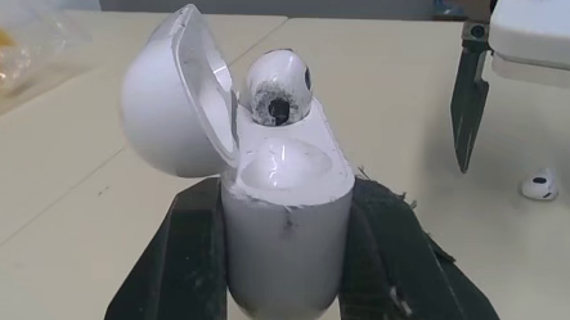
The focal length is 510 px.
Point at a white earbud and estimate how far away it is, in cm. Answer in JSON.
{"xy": [538, 186], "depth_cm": 27.8}
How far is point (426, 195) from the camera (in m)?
0.29
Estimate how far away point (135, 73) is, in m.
0.08
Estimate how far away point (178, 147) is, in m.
0.08
